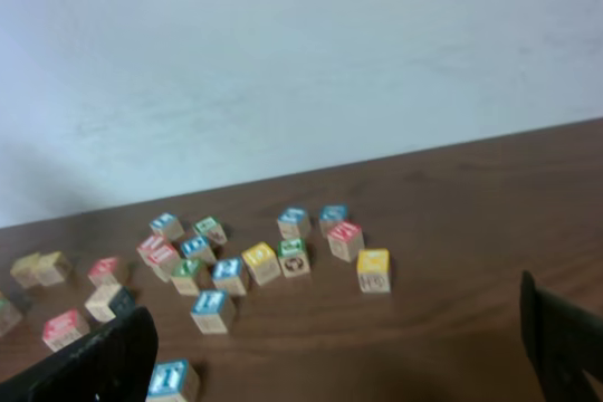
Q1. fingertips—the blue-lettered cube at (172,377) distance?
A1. roughly 26.5 centimeters

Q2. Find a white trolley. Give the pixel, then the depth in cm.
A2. I don't see a white trolley.

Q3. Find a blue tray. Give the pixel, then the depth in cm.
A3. I can't see the blue tray here.

